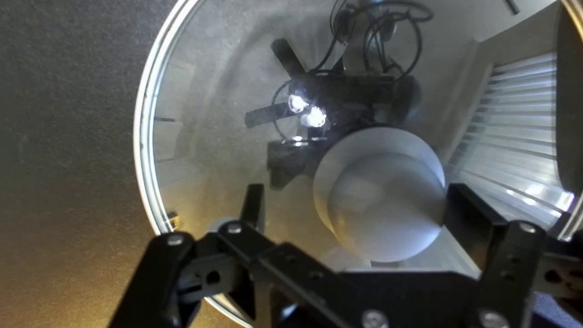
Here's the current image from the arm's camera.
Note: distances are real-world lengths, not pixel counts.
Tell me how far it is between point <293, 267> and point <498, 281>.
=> roughly 2.0 in
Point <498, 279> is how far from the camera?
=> roughly 3.3 in
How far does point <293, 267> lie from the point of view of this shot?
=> roughly 3.5 in
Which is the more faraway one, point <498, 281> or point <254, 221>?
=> point <254, 221>
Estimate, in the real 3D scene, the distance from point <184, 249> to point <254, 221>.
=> roughly 1.2 in
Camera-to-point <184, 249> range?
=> roughly 4.0 in
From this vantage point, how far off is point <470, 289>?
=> roughly 3.5 in
